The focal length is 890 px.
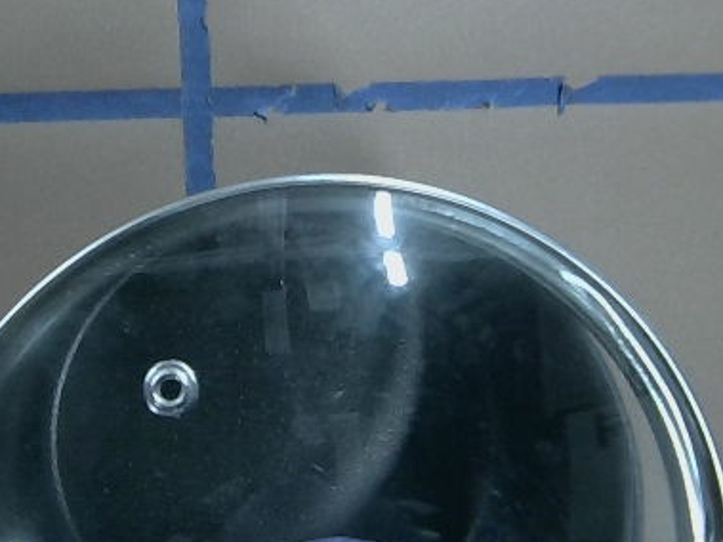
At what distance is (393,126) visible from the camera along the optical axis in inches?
11.92

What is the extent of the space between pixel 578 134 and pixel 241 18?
0.405ft

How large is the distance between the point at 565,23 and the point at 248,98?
11.3 cm

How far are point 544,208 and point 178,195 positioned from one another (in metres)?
0.127

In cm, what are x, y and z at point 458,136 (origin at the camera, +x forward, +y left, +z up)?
(30.7, -3.3, 4.6)

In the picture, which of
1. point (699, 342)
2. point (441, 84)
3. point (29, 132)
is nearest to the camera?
point (29, 132)

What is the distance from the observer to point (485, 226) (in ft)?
0.746

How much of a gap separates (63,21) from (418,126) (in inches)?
4.88

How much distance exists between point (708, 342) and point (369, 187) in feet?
0.545

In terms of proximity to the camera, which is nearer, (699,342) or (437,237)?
(437,237)

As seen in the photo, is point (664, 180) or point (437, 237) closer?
point (437, 237)

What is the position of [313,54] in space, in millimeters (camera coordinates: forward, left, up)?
(296, 16, 73)

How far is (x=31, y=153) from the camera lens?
284mm

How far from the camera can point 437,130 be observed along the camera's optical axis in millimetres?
305

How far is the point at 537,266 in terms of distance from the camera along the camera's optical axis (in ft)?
0.751

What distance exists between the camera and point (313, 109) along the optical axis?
298 millimetres

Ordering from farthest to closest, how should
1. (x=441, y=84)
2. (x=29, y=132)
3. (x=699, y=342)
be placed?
1. (x=699, y=342)
2. (x=441, y=84)
3. (x=29, y=132)

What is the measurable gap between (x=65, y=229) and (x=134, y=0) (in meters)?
0.080

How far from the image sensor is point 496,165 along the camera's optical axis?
1.017ft

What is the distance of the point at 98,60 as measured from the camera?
28.4 centimetres

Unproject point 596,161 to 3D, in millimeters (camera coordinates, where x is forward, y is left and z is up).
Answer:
(316, -82, 39)

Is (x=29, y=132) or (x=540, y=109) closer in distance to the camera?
(x=29, y=132)

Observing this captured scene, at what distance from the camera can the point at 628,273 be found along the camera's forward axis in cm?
32.2
